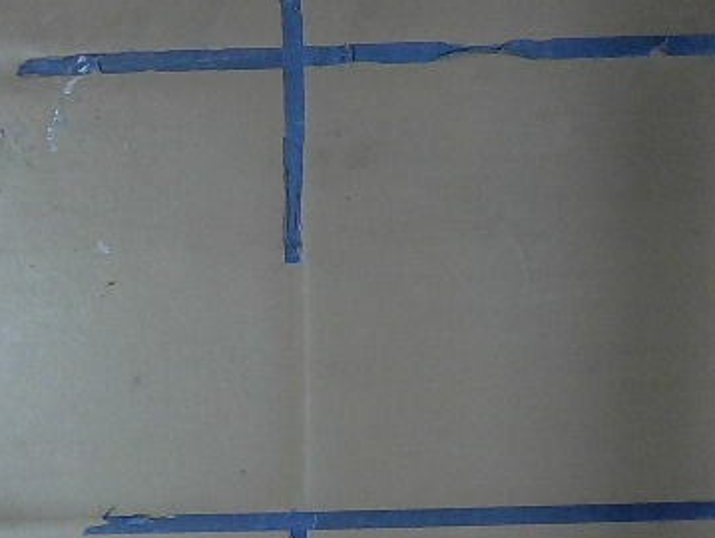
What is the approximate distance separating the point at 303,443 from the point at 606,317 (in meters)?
0.167

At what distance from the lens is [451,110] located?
46.1 cm

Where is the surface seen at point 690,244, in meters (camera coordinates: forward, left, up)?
(0.487, -0.166, 0.013)

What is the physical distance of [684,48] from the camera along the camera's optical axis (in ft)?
1.536

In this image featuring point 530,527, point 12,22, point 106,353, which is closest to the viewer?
point 12,22

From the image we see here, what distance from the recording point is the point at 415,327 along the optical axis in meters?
0.480

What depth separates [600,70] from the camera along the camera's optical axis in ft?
1.528

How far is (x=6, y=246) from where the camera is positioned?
449mm

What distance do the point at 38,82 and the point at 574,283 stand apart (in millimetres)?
286

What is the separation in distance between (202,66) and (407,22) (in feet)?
0.333

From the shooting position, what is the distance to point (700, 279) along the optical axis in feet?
1.610

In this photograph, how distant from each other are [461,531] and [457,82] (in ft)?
0.767

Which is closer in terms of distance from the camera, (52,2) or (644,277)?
(52,2)

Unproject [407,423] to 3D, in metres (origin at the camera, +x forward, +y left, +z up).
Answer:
(0.489, -0.025, -0.080)

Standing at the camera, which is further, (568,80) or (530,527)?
(530,527)

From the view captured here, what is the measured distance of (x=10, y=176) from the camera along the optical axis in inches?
17.46

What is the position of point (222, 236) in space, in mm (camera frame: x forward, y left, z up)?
(460, 68, 16)

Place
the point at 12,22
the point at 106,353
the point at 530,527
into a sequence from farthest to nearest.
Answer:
the point at 530,527
the point at 106,353
the point at 12,22

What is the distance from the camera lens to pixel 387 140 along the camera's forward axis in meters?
0.461

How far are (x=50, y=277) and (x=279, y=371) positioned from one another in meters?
0.126

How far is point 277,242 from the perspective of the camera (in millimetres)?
464

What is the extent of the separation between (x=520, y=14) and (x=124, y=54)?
193 millimetres

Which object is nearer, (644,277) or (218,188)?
(218,188)
